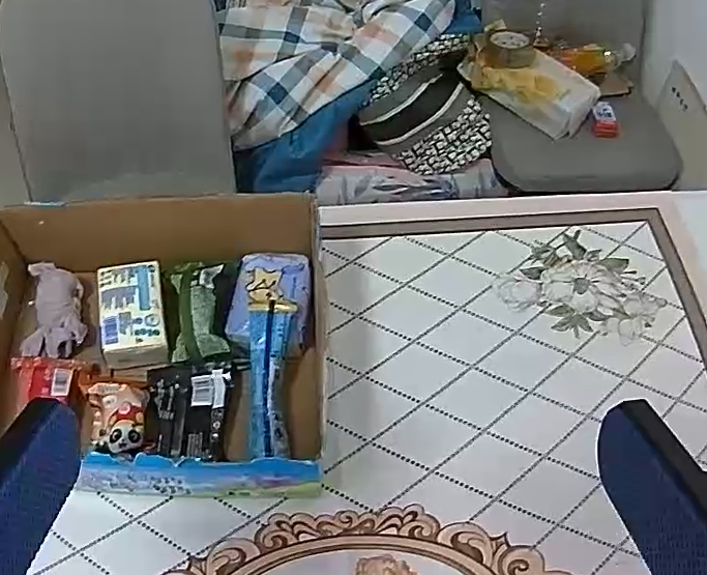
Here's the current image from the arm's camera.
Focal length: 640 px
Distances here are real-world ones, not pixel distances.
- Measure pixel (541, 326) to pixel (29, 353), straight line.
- 48.7 cm.
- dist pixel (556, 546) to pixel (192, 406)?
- 32.9 cm.
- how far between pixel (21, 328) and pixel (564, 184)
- 92.8 cm.
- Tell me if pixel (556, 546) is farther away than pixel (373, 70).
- No.
